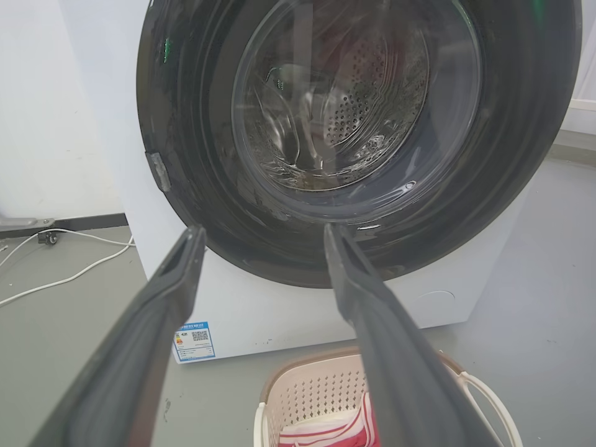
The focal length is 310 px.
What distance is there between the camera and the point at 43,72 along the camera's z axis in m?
0.75

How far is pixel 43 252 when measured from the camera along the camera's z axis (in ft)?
3.16

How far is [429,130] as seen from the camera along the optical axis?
0.45 metres

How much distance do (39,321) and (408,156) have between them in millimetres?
945

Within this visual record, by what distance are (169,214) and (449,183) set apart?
397mm

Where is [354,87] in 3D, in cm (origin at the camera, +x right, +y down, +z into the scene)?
(7.7, -18.7, 42.0)

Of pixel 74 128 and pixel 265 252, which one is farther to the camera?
pixel 74 128

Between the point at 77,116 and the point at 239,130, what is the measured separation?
2.554 feet

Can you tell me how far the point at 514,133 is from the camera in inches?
15.81

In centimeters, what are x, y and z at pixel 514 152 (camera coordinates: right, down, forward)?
(28.5, -9.4, 41.4)

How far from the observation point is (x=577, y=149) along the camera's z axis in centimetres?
156.7

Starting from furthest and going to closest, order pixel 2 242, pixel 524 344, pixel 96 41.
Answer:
pixel 2 242 → pixel 524 344 → pixel 96 41

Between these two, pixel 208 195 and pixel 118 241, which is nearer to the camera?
pixel 208 195

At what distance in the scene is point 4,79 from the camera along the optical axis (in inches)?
29.11

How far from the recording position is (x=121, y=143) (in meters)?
0.34

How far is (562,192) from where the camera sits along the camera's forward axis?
1.24 meters

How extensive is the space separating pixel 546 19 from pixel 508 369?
0.62 metres
